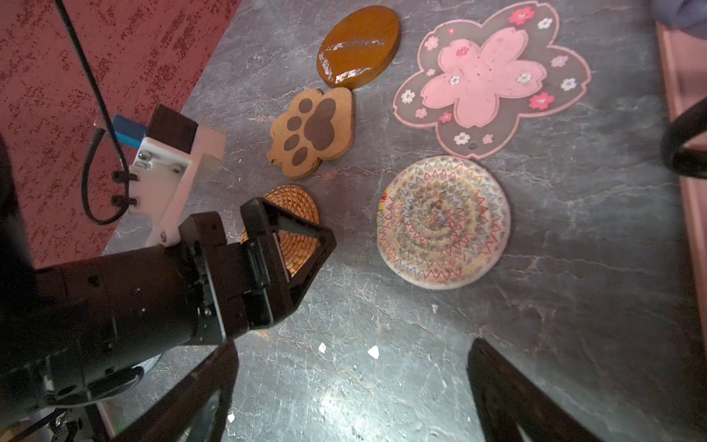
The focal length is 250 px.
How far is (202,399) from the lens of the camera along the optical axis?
0.243 feet

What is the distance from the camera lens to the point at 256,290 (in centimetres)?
13.6

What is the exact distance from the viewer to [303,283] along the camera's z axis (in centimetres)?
15.7

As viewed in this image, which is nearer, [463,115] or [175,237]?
[175,237]

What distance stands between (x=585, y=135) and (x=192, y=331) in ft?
0.954

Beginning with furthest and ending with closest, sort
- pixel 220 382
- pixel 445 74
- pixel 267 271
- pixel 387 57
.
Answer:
pixel 387 57
pixel 445 74
pixel 267 271
pixel 220 382

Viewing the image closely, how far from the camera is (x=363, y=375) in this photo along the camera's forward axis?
19.8cm

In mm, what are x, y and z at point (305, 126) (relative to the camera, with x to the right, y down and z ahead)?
(-54, -101, 307)

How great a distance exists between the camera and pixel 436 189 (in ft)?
0.696

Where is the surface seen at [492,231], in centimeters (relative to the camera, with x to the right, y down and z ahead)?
(10.6, 1.2, 18.4)

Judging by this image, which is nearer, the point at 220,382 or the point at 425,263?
the point at 220,382

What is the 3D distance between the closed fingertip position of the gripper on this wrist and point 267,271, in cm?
6.4

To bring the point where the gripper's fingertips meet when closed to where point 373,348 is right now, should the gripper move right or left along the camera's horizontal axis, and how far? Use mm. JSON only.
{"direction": "right", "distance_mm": 21}

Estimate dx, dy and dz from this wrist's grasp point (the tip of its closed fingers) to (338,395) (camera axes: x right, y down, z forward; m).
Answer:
(-0.007, 0.086, 0.107)

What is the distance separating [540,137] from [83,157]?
656 millimetres

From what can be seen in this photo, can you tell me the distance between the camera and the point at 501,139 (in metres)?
0.205

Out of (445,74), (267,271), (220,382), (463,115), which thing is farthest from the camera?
(445,74)

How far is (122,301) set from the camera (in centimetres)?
11.7

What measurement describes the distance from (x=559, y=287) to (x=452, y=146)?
126mm

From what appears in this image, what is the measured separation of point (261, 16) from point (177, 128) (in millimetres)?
408

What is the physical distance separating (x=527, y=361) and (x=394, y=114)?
8.65 inches

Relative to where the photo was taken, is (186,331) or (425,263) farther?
(425,263)

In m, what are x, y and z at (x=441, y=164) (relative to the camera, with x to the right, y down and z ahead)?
(0.080, -0.041, 0.216)

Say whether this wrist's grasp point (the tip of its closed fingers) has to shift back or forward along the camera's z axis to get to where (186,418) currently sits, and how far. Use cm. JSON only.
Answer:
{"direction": "back", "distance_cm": 2.7}

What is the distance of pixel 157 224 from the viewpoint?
0.151 m

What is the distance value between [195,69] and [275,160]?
39.1cm

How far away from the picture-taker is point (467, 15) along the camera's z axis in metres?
0.260
